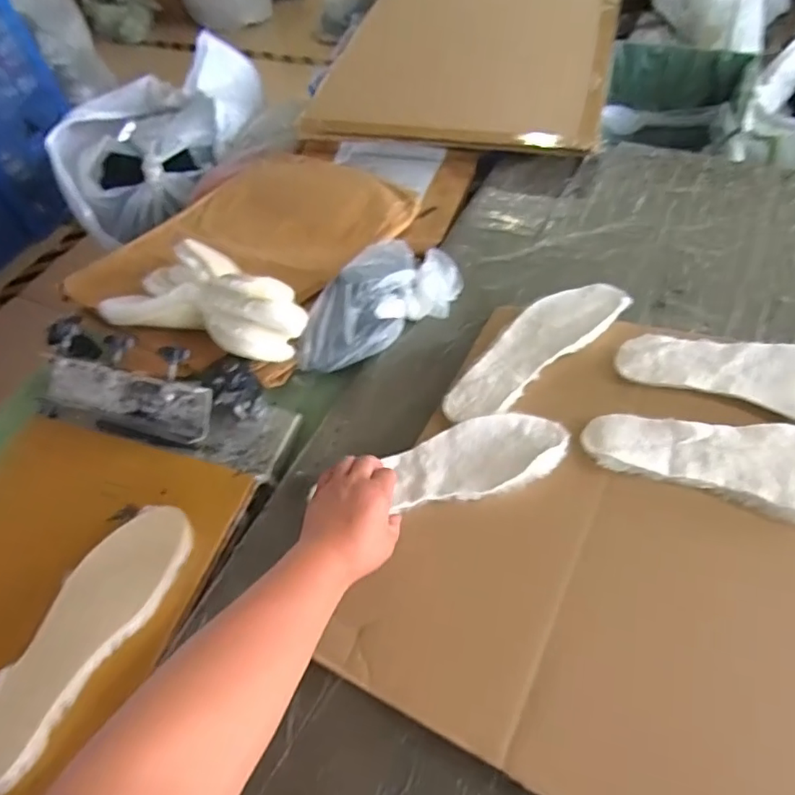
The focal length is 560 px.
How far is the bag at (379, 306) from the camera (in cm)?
74.9
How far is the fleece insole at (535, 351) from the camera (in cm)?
68.6
